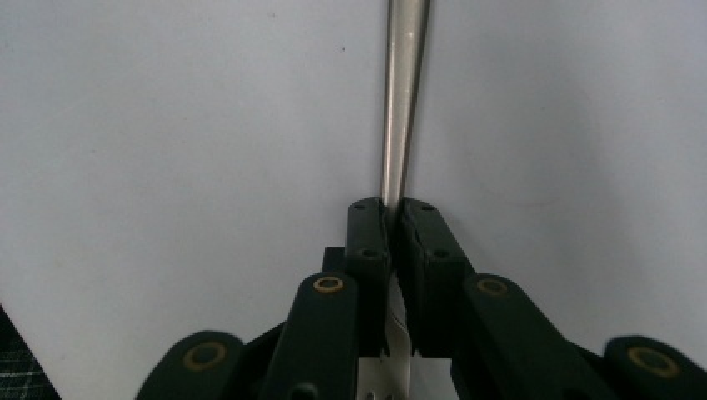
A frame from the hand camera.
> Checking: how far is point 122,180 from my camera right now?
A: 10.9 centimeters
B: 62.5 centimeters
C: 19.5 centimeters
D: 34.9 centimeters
A
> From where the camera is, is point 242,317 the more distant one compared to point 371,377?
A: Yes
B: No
A
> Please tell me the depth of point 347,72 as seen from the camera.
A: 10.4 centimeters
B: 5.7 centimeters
A
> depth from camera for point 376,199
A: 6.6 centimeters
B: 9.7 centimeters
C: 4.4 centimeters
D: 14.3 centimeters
B
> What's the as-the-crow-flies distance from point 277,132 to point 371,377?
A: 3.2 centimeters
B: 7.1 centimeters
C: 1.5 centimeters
B
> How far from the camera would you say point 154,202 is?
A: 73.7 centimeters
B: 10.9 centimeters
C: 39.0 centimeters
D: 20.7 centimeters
B
